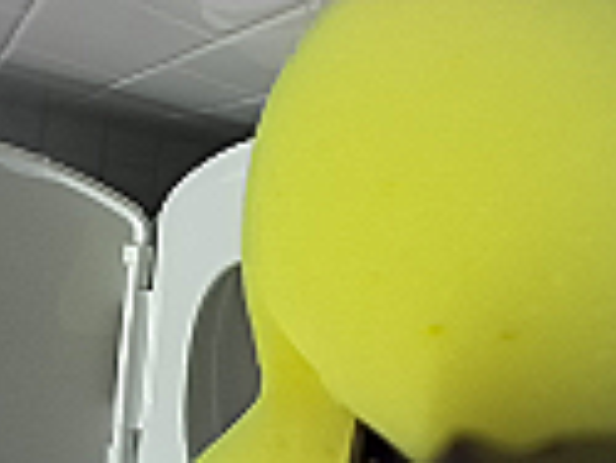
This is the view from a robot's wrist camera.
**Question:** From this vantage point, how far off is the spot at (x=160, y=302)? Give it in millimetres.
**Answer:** approx. 401 mm

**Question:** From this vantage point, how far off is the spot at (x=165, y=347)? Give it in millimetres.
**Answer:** approx. 394 mm

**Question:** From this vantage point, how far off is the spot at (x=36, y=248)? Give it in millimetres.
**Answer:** approx. 399 mm

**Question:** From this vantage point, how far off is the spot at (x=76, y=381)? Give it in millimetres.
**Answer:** approx. 405 mm

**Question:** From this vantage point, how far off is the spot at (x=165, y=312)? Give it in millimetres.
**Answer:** approx. 395 mm

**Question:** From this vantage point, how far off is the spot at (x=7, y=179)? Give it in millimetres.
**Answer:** approx. 390 mm

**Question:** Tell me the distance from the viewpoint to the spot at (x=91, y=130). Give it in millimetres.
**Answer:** approx. 676 mm

